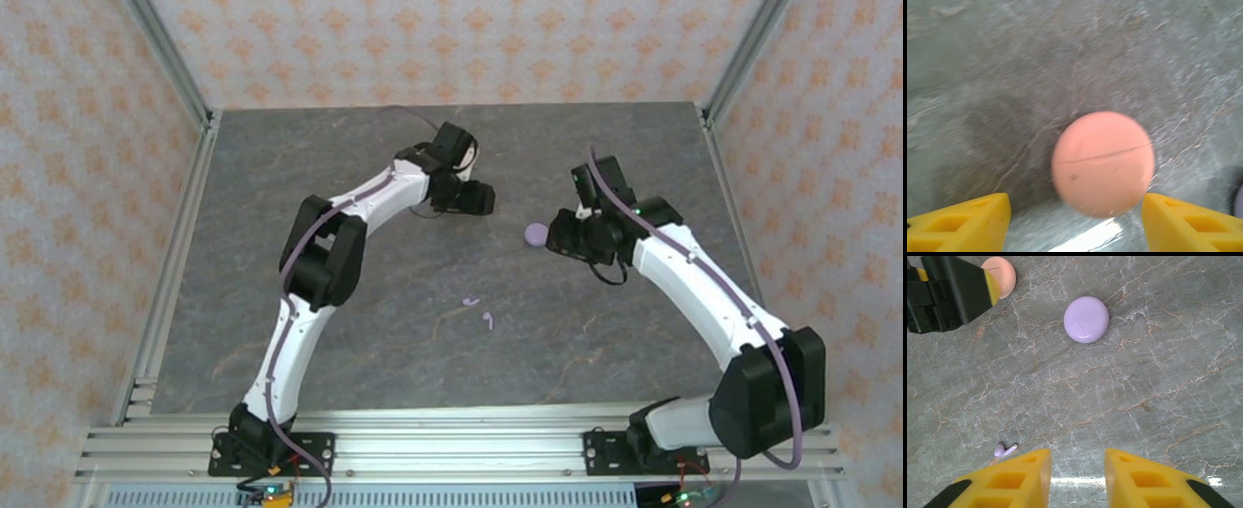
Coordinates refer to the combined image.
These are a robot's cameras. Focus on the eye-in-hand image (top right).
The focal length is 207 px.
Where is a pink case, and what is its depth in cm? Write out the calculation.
Position in the image: (1102, 163)
Edges: (1079, 211), (1127, 116)
Apparent size = √((1127 − 1079)² + (211 − 116)²) = 106 px
Real size ≈ 4.7 cm
Depth = focal length × real size ÷ apparent size = 207 × 4.7 ÷ 106 = 9.2 cm
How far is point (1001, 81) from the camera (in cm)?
9.3
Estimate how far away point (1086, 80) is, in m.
0.106
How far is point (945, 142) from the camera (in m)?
0.087
